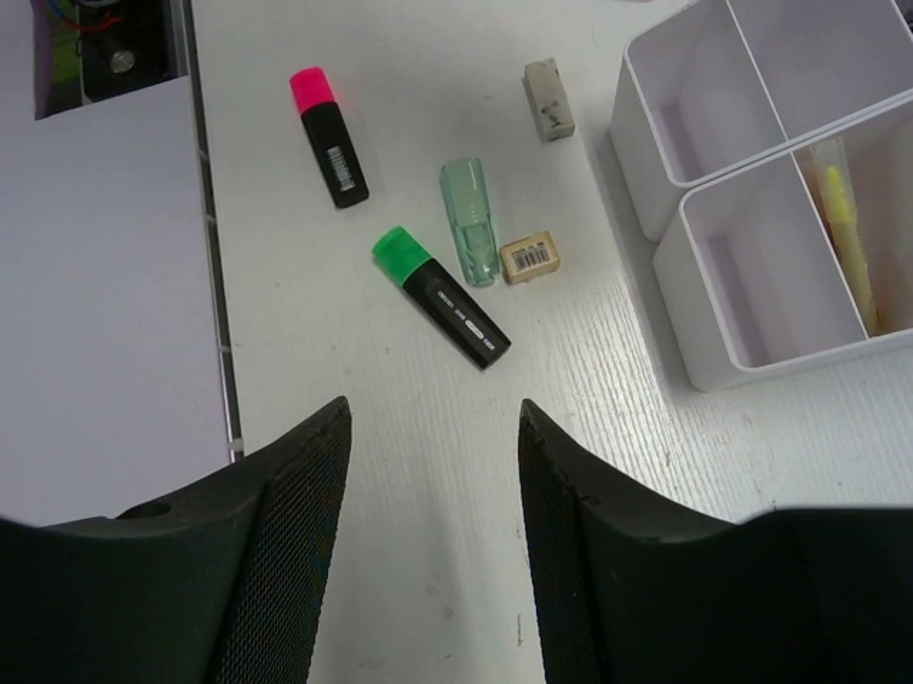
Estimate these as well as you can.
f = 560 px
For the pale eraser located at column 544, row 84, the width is 0.023 m.
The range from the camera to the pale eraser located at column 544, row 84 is 0.366 m.
